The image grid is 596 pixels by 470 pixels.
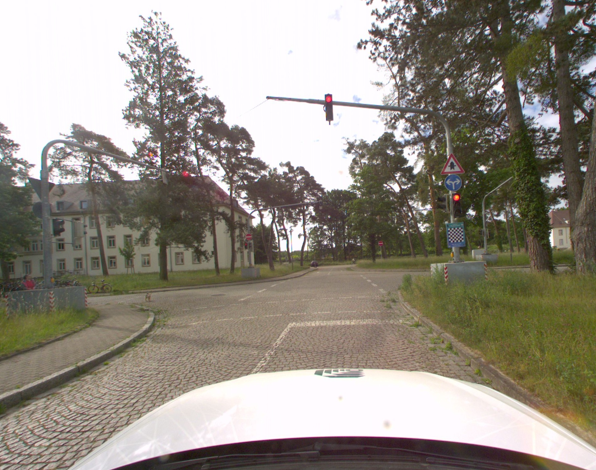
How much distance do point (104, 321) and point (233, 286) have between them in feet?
43.5

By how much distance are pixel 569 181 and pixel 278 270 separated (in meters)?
28.4

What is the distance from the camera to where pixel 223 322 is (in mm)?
8158

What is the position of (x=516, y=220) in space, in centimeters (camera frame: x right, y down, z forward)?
(827, -56, 1033)

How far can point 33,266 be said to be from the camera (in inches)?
2264

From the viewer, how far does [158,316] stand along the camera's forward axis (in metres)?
11.4

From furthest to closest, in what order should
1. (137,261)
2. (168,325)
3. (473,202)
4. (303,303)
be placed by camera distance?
(137,261) → (473,202) → (303,303) → (168,325)

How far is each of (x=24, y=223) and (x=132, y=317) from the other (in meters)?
23.6

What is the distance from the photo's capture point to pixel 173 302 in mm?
14585

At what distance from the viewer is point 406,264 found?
102 feet

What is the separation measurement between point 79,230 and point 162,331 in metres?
6.96

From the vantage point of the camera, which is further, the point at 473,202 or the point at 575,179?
the point at 473,202

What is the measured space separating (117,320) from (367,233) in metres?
33.5

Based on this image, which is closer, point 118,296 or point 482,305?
point 482,305

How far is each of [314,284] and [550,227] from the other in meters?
12.1

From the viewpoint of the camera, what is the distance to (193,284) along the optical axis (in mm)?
24509

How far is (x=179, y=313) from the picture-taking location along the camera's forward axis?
11.3 meters

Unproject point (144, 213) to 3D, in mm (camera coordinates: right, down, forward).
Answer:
(-12268, -1655, 26283)

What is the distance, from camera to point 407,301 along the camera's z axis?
27.7ft

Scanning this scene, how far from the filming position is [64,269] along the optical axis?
56.6m

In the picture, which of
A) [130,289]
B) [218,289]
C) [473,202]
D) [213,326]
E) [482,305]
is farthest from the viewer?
[473,202]

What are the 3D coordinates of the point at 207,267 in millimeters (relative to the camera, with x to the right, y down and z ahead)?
(-15144, 5686, 53127)

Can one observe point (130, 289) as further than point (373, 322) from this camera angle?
Yes
